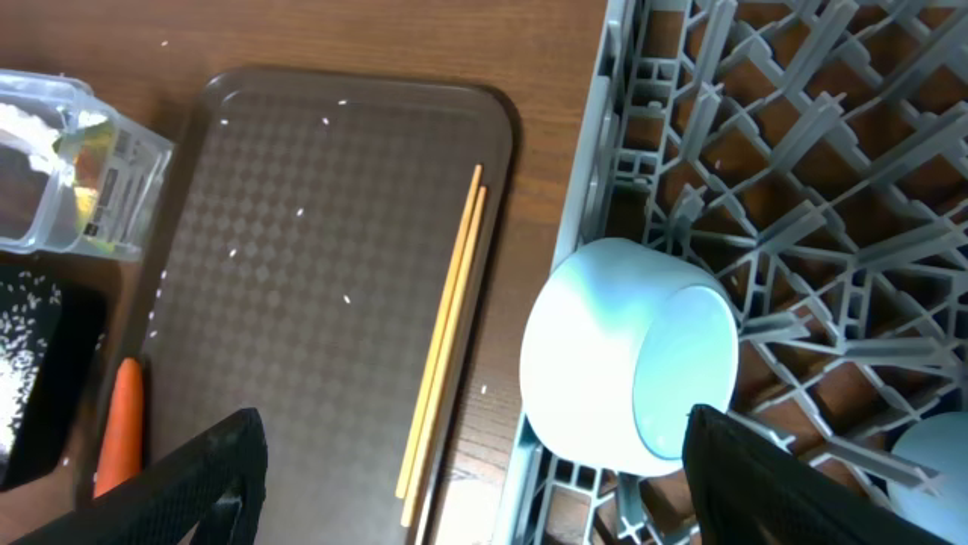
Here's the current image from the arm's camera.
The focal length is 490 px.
The gap between the jaw tips and the grey rack seen at [918, 255] is about 0.305 metres.
